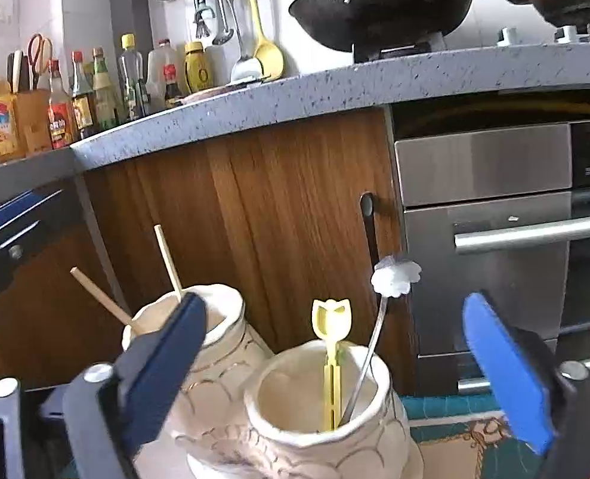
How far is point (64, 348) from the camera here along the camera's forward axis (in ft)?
1.530

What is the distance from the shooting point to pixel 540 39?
682 millimetres

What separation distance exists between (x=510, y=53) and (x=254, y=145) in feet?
0.969

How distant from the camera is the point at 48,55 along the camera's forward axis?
71.3cm

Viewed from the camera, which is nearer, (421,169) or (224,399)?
(224,399)

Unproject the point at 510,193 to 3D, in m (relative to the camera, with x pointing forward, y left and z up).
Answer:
(0.348, -0.234, 0.046)

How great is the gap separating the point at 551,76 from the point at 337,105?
22.0 centimetres

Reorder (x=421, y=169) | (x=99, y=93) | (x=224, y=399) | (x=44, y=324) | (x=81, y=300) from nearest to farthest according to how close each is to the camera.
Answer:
(x=224, y=399) < (x=421, y=169) < (x=44, y=324) < (x=81, y=300) < (x=99, y=93)

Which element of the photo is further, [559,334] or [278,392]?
[559,334]

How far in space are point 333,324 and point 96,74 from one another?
917 millimetres

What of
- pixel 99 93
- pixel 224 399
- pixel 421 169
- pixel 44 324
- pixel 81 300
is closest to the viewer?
pixel 224 399

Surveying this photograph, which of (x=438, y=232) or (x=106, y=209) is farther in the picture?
(x=106, y=209)

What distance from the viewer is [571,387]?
2.33 inches

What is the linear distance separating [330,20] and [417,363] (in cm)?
54.7

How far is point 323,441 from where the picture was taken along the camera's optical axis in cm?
15.5

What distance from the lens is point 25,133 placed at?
2.398 feet

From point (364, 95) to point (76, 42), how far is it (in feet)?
3.003

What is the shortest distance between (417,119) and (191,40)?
815 millimetres

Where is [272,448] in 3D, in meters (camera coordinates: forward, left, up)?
(0.176, 0.015, -0.113)

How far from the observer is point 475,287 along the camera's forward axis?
402mm

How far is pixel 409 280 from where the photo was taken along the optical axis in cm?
19.5

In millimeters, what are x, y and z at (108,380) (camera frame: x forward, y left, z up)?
(75, 44, -34)

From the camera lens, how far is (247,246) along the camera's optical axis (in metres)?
0.470
